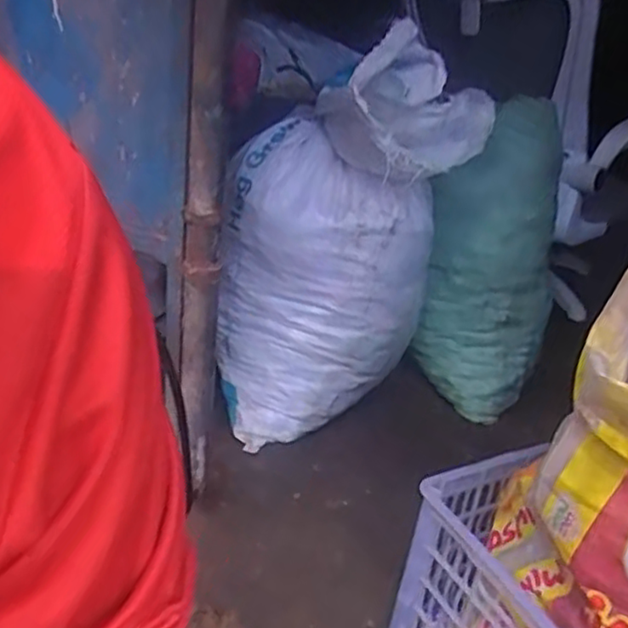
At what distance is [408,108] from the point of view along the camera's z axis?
919mm

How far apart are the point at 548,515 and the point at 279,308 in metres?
0.621

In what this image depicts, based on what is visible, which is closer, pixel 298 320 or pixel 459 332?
pixel 298 320

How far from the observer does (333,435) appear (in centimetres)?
122.3

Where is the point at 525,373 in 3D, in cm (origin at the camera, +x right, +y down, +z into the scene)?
(41.6, 11.8, 133.7)

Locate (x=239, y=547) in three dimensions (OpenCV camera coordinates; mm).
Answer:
(-104, 327, 948)

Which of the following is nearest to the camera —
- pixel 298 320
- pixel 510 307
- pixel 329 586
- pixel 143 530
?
pixel 143 530

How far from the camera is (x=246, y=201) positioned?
102.9 cm

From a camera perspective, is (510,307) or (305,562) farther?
(510,307)

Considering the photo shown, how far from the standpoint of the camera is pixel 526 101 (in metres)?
1.161

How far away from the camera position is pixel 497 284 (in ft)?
3.997

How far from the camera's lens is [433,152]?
106.5 cm

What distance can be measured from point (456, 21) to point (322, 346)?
58.5cm

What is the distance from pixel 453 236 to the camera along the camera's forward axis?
120.3 cm

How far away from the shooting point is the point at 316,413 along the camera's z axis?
1.192 m

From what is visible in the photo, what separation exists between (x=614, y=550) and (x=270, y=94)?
92.8 centimetres

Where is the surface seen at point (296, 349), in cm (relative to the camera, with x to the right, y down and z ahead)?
(-2.9, 5.8, 112.6)

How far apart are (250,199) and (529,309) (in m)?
0.583

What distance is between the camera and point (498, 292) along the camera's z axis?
4.028 ft

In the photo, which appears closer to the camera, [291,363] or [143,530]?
[143,530]

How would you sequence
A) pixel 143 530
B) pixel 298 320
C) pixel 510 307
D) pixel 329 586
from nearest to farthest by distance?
pixel 143 530, pixel 329 586, pixel 298 320, pixel 510 307

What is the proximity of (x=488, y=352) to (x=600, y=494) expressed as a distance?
0.814 m

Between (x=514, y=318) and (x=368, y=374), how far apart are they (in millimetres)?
300
